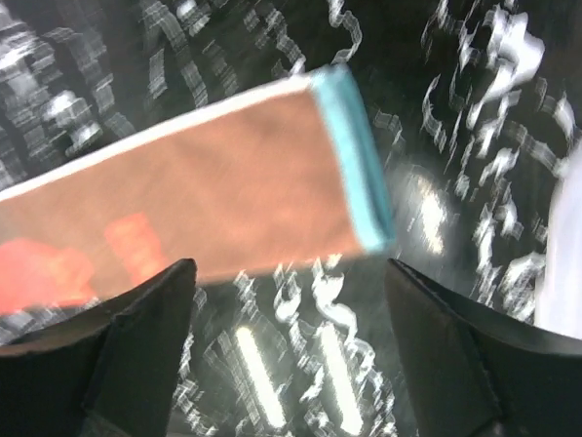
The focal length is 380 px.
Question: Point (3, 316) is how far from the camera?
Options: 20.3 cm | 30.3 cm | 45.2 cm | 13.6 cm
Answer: 45.2 cm

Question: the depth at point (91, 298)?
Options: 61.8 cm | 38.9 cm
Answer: 38.9 cm

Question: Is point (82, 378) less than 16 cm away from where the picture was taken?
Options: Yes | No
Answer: Yes

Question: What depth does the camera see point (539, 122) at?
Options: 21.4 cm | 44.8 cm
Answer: 21.4 cm

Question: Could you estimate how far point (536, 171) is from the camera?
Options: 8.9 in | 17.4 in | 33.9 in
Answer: 8.9 in

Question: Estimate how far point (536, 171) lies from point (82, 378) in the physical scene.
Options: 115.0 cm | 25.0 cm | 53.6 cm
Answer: 25.0 cm

